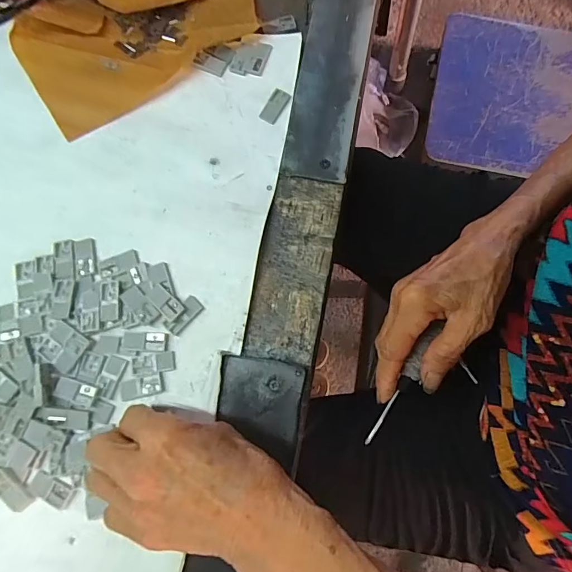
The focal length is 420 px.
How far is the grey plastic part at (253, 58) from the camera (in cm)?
34.9
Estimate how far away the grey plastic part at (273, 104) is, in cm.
34.0
